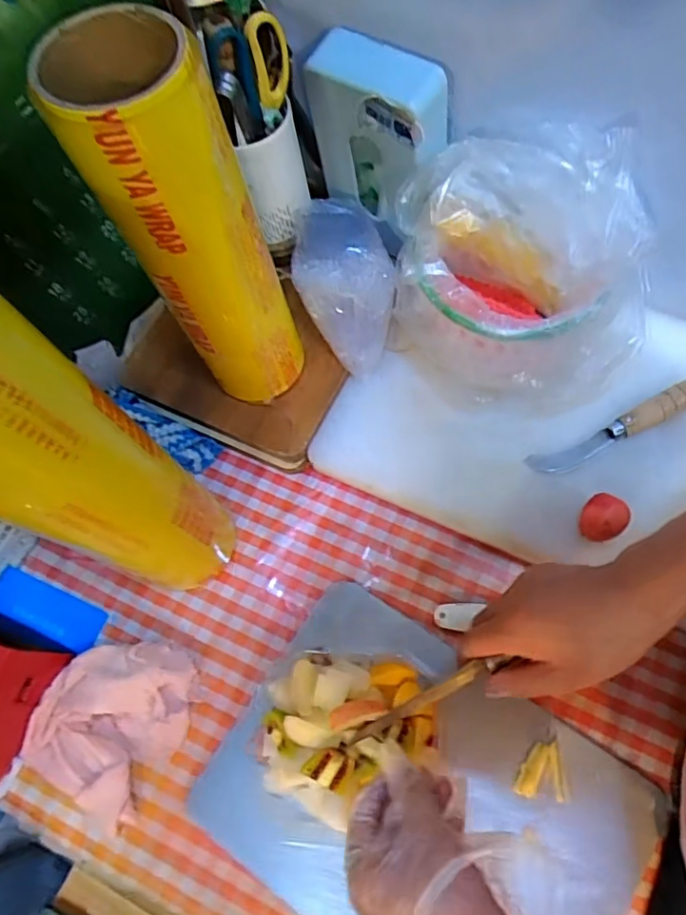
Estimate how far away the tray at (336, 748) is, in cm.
48.5
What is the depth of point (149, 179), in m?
0.41
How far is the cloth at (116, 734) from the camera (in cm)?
51.2
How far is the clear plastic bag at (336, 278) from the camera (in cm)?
58.6
